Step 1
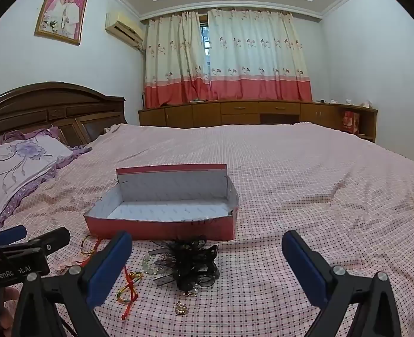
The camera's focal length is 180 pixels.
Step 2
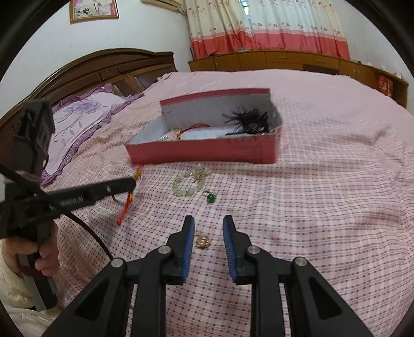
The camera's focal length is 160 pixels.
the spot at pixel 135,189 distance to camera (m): 0.23
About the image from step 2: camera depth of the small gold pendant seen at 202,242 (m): 0.14
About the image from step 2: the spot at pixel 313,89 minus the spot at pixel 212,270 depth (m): 0.36
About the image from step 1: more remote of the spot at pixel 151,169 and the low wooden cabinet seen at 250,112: low wooden cabinet seen at 250,112
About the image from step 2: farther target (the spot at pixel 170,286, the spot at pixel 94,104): spot at pixel 94,104
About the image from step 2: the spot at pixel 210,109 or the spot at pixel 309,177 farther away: spot at pixel 210,109
